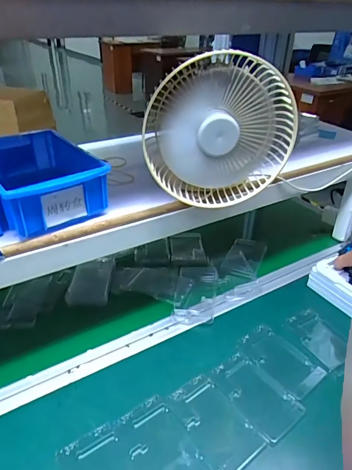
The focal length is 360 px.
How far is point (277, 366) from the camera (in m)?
0.56
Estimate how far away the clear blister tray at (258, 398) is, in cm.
51.9
